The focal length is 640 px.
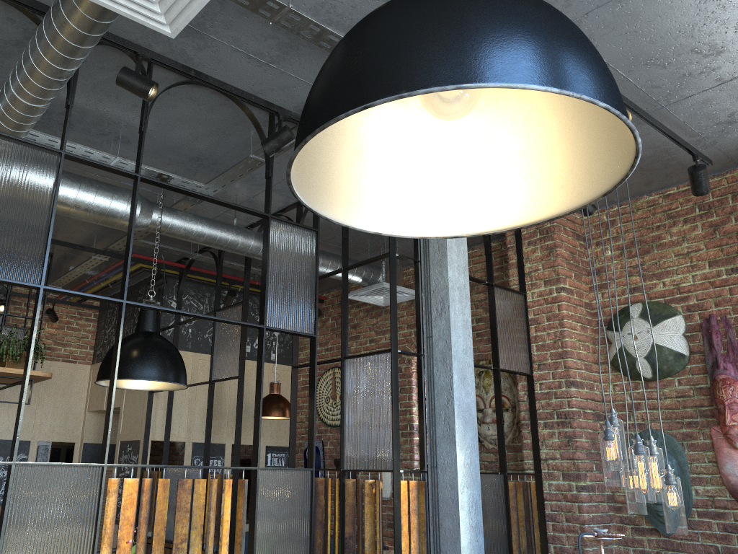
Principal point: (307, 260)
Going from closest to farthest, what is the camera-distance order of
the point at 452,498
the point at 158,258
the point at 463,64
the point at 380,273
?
1. the point at 463,64
2. the point at 452,498
3. the point at 380,273
4. the point at 158,258

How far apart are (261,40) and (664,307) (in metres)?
3.10

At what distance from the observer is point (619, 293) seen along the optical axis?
4493mm

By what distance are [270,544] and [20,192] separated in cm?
188

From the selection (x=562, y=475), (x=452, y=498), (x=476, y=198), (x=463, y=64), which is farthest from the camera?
(x=562, y=475)

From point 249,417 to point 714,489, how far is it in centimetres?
424

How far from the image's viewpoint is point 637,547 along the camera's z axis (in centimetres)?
406

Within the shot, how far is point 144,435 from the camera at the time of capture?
5.95 metres

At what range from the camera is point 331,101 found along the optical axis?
0.87 metres

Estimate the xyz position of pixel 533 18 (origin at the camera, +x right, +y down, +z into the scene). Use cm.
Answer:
(29, -31, 82)

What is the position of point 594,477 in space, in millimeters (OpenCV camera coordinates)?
(1874, 1419, 4151)

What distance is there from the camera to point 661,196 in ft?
14.5

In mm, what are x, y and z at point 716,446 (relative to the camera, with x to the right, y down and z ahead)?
(2436, 1106, 3787)

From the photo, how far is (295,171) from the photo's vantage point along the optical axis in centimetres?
104

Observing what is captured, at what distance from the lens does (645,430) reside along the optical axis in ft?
13.4

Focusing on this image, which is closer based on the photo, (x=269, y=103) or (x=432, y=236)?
(x=432, y=236)

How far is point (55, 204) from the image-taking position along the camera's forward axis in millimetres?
2617

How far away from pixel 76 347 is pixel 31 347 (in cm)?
532

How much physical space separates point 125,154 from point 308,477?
2.32 metres

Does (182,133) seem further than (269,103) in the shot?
Yes

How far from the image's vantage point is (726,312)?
3.94 m

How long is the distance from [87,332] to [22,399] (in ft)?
17.8

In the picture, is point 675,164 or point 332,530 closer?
point 675,164
